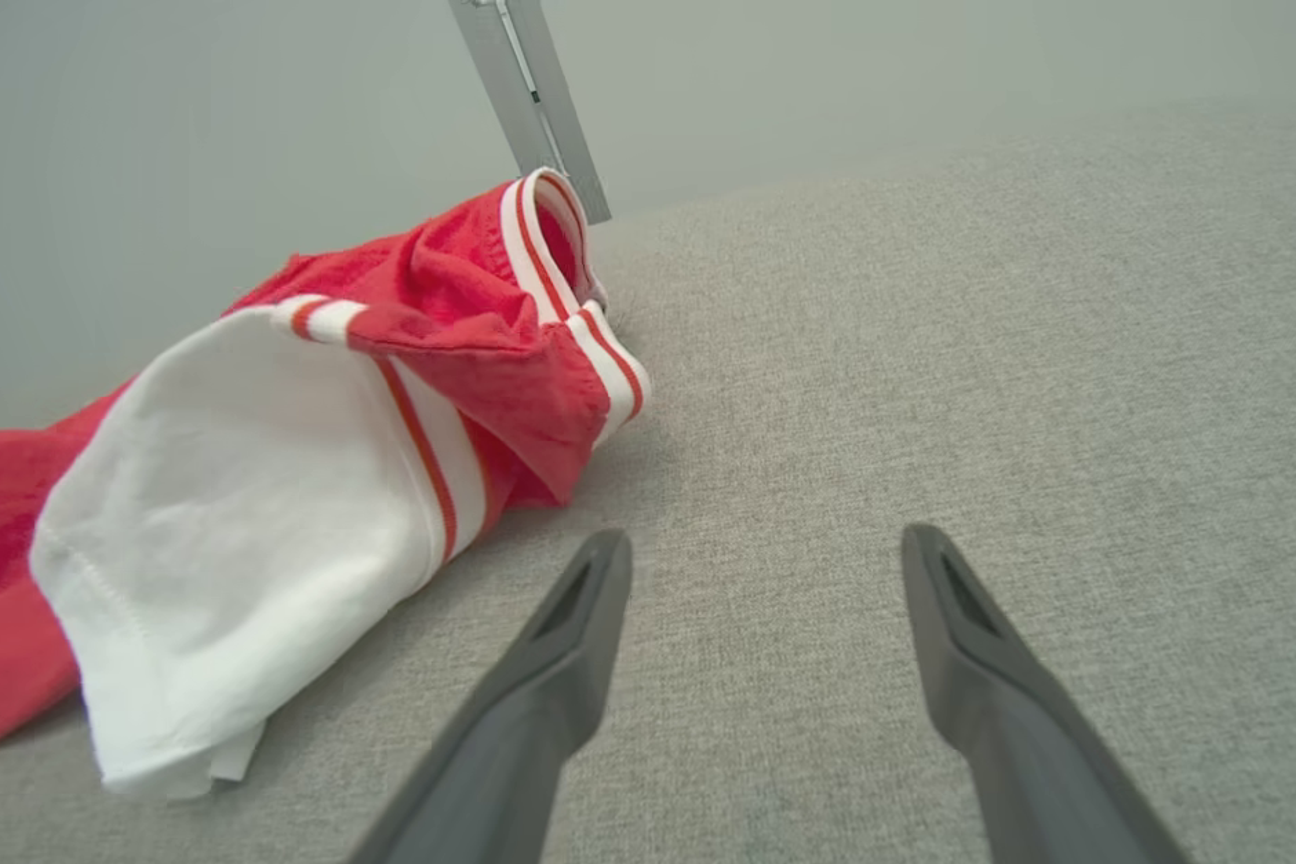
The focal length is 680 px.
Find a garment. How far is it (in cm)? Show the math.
Pixel: (393, 401)
Opposite edges: (176, 346), (363, 630)
Span in the image = √((363 − 176)² + (630 − 346)²) = 340 px
True span ≈ 8.2 cm
Depth = focal length × true span / span in the image = 680 × 8.2 / 340 = 16.4 cm
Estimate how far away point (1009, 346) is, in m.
0.230
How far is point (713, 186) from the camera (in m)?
0.727
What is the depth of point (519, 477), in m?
0.206
